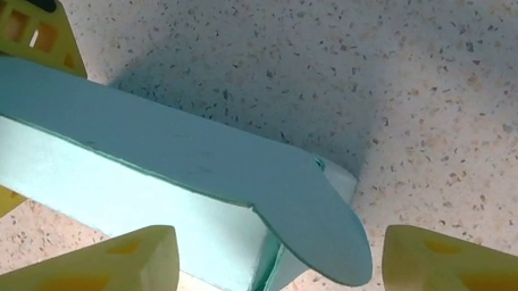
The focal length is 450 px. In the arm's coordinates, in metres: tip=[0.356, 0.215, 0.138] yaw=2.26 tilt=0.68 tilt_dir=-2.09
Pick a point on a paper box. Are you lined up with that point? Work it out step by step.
Paper box: at (136, 168)
Going straight down, the gripper lands at: (350, 197)
Gap right in the picture ≈ -0.042 m
Gap up in the picture ≈ 0.015 m
Picture right, in the arm's axes = (cos(yaw), sin(yaw)) = (cos(2.26), sin(2.26)) = (-0.636, 0.772)
Picture up, in the arm's axes = (-sin(yaw), cos(yaw)) = (-0.772, -0.636)
Move = gap right × picture right + gap up × picture up = -0.042 × (-0.636, 0.772) + 0.015 × (-0.772, -0.636) = (0.015, -0.042) m
Goal = tip + move = (0.356, 0.215) + (0.015, -0.042) = (0.371, 0.173) m
Distance to move = √(0.015² + (-0.042)²) = 0.045 m
Lined up (within 0.02 m)? 0.045 ≥ 0.02, so no
